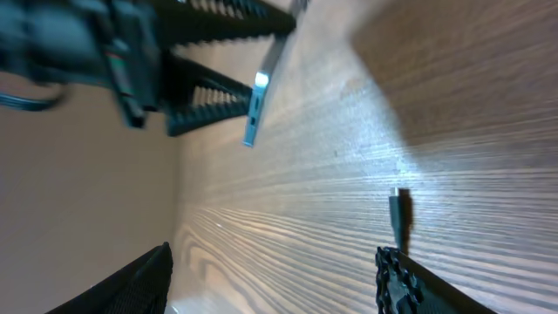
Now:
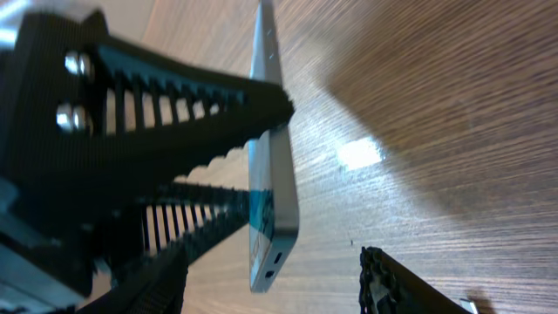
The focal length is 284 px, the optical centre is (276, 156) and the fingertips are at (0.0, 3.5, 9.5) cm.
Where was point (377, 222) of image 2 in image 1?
[355, 137]
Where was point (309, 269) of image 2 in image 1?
[301, 176]
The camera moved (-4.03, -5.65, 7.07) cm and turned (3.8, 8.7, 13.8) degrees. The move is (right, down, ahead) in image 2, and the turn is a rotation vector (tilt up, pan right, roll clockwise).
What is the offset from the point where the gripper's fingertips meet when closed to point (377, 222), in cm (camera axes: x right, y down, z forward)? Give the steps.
Same point in image 1: (355, 137)
Lens distortion: small
Without the rotation = (355, 137) rotated by (-3.8, -8.7, -13.8) degrees = (306, 143)
Shift in y = 143 − 222 = -79 px
Pixels from centre = 143 − 156 = -13 px
Depth = (focal length × move down − pixels from centre × move ahead) / shift = (284 × (-5.65) − (-13) × 7.07) / (-79) = (-1604.6 − (-91.91)) / (-79) = -1512.69 / (-79) = 19.1 cm
Right of the camera = (x − centre x) × depth / focal length = (377 − 276) × 19.1 / 284 = 6.8 cm
Down from the camera = (y − centre y) × depth / focal length = (222 − 156) × 19.1 / 284 = 4.4 cm
From the fingertips = (right, down, depth) − fingertips = (6.8, 4.4, 19.1) − (0.0, 3.5, 9.5) = (6.8, 0.9, 9.6) cm
Would closing now pinch that exact spot? no
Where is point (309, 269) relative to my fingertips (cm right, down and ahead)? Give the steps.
Same point in image 1: (301, 176)
Lens distortion: small
Without the rotation = (301, 176) rotated by (-3.8, -8.7, -13.8) degrees = (265, 193)
Shift in y = 193 − 269 = -76 px
Pixels from centre = 193 − 156 = 37 px
Depth = (focal length × move down − pixels from centre × move ahead) / shift = (284 × (-5.65) − 37 × 7.07) / (-76) = (-1604.6 − 261.59) / (-76) = -1866.19 / (-76) = 24.6 cm
Right of the camera ≈ 2.9 cm
Down from the camera ≈ 9.9 cm
From the fingertips = (right, down, depth) − fingertips = (2.9, 9.9, 24.6) − (0.0, 3.5, 9.5) = (2.9, 6.4, 15.1) cm
Would closing now pinch that exact spot? no
